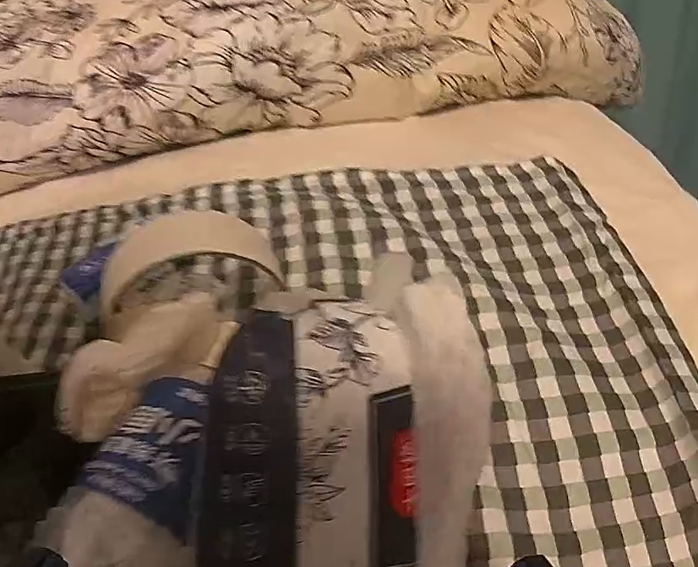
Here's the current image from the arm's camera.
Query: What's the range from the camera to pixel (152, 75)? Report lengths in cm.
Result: The depth is 39.5 cm.
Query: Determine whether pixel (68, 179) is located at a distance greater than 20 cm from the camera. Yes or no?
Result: Yes
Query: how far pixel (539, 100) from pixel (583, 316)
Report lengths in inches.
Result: About 13.6 in.
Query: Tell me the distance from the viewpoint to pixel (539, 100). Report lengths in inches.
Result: 20.2 in, roughly.
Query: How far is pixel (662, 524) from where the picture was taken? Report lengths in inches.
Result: Pixel (662, 524) sits about 6.4 in away.
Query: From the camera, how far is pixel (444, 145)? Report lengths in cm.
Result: 41.7 cm from the camera.
